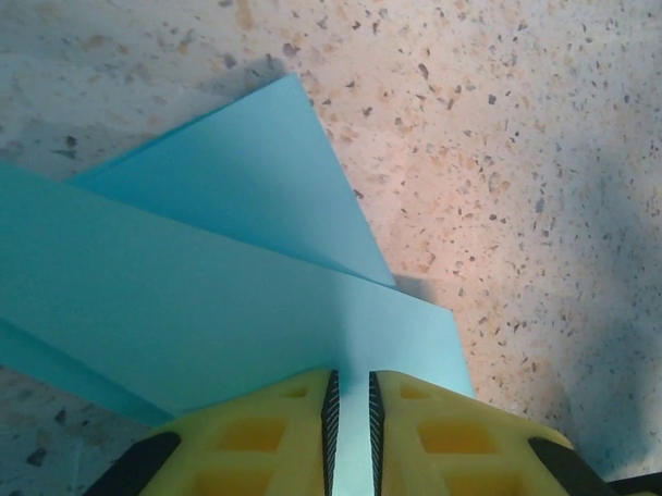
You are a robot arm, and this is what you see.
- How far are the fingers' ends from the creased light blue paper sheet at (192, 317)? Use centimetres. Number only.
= 4.0
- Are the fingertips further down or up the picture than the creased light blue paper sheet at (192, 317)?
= down
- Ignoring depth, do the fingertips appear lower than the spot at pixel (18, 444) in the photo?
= no
